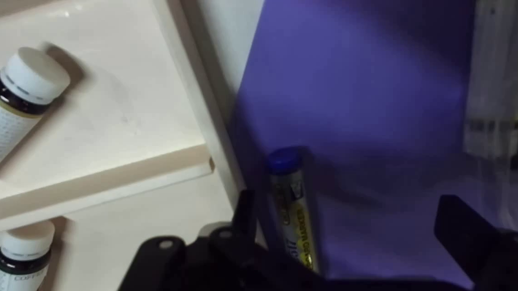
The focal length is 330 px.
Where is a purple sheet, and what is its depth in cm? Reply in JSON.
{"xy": [353, 90], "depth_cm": 16.8}
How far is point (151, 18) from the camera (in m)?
0.15
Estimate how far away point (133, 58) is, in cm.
15.8
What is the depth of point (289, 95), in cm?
16.8
